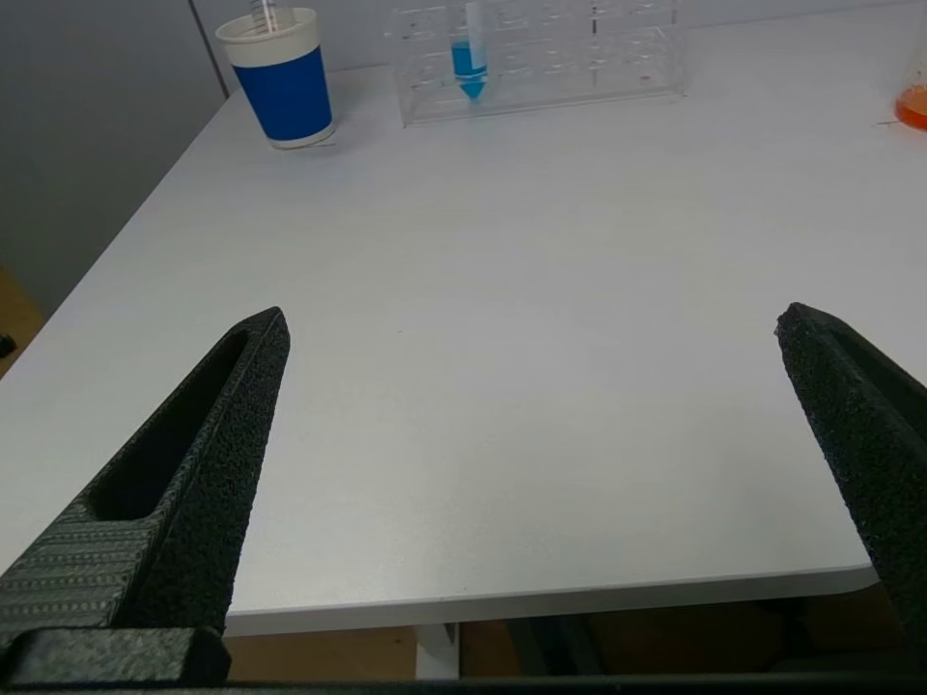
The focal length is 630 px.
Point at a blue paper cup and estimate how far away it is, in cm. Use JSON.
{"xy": [272, 56], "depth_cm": 46.0}
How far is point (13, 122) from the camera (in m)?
0.790
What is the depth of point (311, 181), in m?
0.469
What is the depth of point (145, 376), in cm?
32.5
